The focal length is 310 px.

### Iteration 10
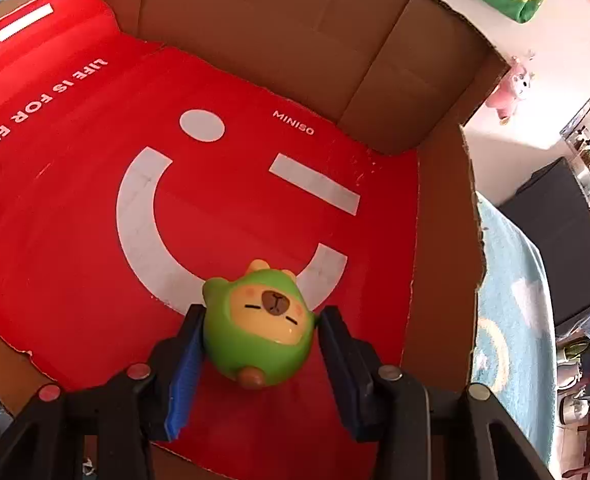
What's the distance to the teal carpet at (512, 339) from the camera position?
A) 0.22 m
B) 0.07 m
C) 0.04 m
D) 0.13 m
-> A) 0.22 m
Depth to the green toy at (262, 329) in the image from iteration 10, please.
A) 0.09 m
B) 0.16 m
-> A) 0.09 m
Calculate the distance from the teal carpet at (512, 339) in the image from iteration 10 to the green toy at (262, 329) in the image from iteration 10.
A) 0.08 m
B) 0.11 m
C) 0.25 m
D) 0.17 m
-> C) 0.25 m

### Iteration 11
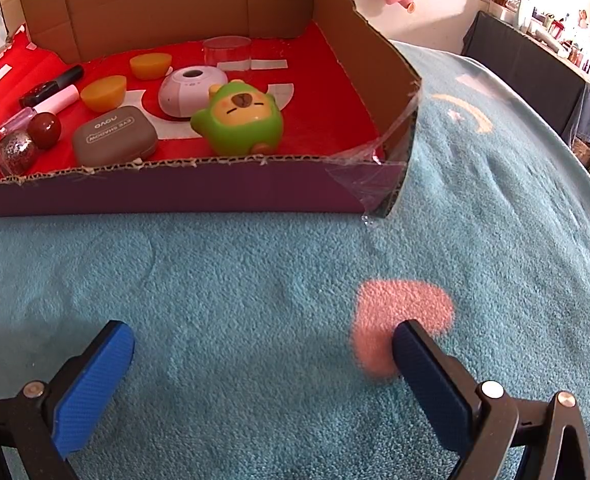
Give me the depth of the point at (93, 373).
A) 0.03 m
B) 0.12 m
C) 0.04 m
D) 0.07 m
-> D) 0.07 m
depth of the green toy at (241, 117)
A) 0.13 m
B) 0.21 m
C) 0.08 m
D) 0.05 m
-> A) 0.13 m
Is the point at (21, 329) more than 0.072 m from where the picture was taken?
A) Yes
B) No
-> A) Yes
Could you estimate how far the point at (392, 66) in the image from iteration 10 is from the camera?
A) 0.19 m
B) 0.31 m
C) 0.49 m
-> A) 0.19 m
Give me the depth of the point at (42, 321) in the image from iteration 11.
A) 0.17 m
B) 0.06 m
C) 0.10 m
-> C) 0.10 m
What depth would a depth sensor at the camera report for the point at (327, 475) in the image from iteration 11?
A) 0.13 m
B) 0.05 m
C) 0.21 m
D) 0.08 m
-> D) 0.08 m
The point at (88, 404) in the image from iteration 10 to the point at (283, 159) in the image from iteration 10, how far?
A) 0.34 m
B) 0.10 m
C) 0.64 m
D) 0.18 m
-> D) 0.18 m
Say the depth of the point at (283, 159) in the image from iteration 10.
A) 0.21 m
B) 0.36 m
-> A) 0.21 m
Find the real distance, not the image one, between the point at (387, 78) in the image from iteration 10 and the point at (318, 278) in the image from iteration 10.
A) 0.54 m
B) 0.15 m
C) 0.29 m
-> B) 0.15 m
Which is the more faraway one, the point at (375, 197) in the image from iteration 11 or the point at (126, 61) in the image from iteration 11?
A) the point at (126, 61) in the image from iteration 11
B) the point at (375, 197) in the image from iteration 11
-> A) the point at (126, 61) in the image from iteration 11
